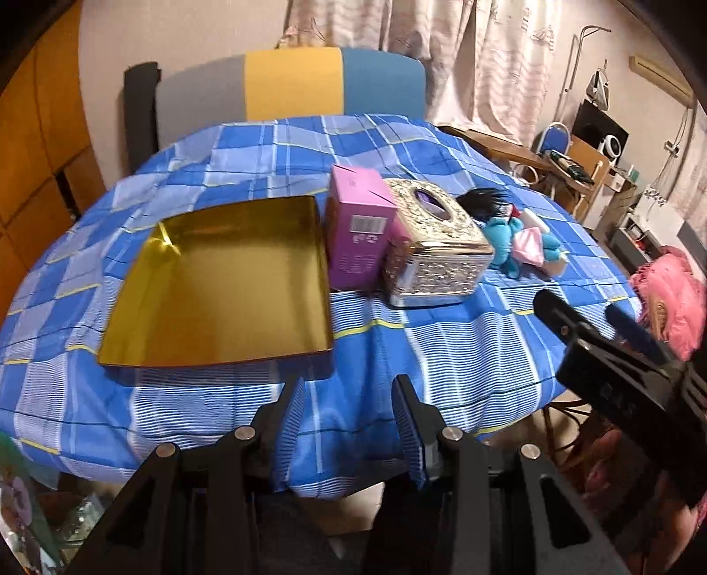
[request] Looking at this photo, what's the depth of pixel (338, 138) in centimetres?
[reply] Roughly 76.7 centimetres.
[request] Find the distance between pixel (383, 418) and the camera. Give it in centimetres.
[reply] Roughly 23.9 centimetres.
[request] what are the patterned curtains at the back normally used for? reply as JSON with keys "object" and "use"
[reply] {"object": "curtains", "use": "covering a window to block light and give privacy"}
[request] how far apart the silver tissue box seen at (435, 250) and the blue plush seen at (513, 248)
Give it in centimetres.
[reply] Roughly 21.5 centimetres.
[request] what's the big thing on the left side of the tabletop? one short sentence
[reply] It's a shiny gold rectangular tray.
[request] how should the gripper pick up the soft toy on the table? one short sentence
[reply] Close gently around its body, since it's soft and will squash.
[request] Which of the silver tissue box seen at (435, 250) and the blue plush seen at (513, 248) is at the greater distance from the camera?
[reply] The blue plush.
